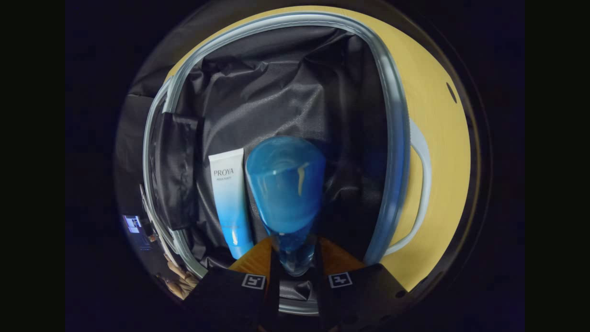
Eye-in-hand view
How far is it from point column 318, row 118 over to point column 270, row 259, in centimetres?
approx. 16.8 centimetres

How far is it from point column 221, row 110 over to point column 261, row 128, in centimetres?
approx. 8.3 centimetres

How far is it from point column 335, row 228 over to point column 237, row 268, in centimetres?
approx. 11.7 centimetres

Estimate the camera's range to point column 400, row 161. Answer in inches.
approx. 3.9 inches

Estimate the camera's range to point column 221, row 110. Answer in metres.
approx. 0.207 metres

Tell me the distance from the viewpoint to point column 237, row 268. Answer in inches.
approx. 3.5 inches

